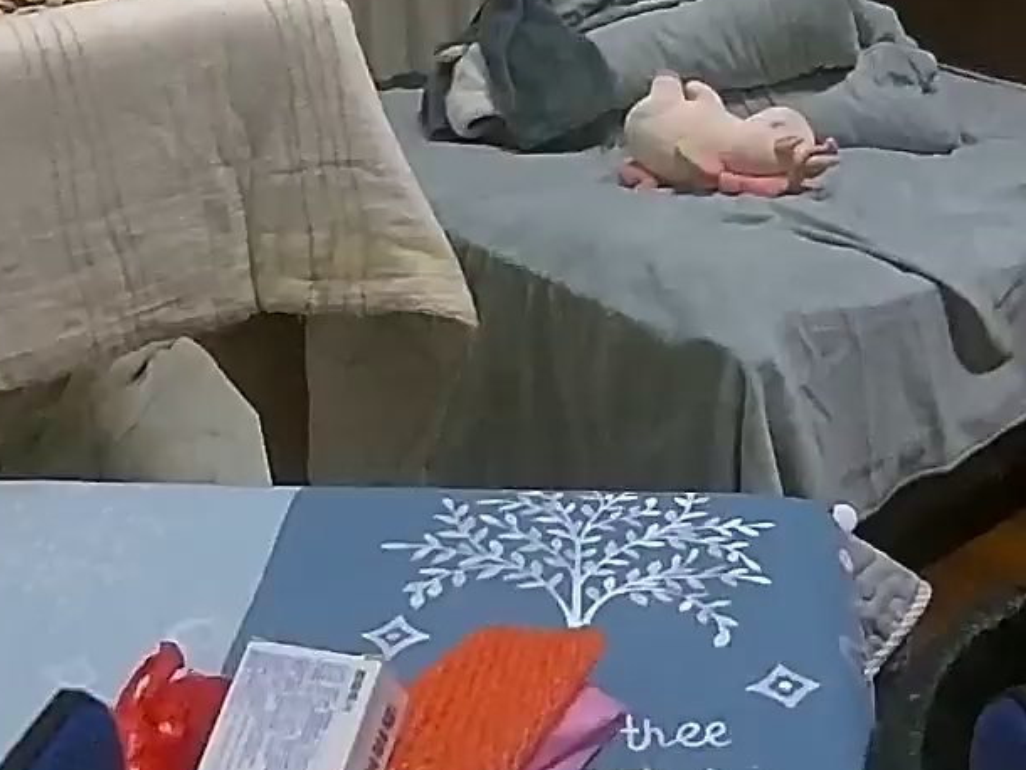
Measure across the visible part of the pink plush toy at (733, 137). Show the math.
Actual size ≈ 30.3 cm
Opposite edges: (625, 127), (836, 147)
Size in pixels = sqrt((836 - 625)^2 + (147 - 127)^2) = 212 px
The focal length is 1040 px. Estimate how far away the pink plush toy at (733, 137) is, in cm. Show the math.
Depth = focal length * actual size / size in pixels = 1040 * 30.3 / 212 = 148.6 cm
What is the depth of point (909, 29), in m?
2.899
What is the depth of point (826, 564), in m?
0.551
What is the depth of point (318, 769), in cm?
31.7
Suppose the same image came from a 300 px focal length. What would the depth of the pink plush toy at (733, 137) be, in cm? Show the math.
Depth = focal length * actual size / size in pixels = 300 * 30.3 / 212 = 42.9 cm
